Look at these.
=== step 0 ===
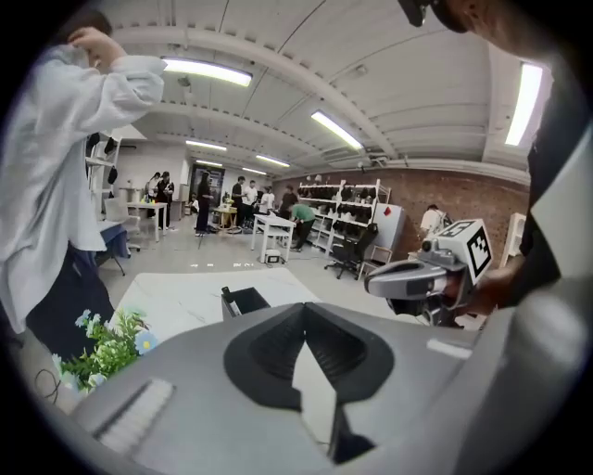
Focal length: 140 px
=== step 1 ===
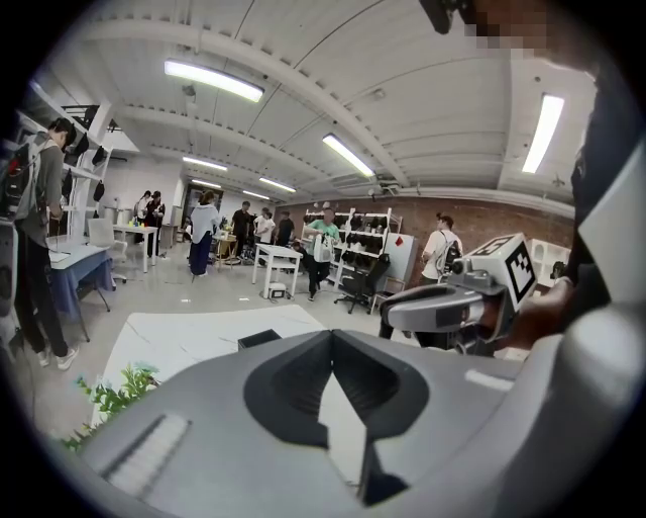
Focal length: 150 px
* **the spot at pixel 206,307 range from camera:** 1.63 metres
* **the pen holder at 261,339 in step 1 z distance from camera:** 0.31 metres
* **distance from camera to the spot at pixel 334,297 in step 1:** 3.06 metres
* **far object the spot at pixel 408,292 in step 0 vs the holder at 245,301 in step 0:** the holder at 245,301 in step 0
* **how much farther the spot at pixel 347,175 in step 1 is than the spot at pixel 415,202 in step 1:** 0.55 metres
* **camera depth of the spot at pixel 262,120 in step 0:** 2.55 metres
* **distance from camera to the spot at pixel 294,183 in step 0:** 5.45 metres
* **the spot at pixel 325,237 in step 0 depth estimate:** 3.88 metres
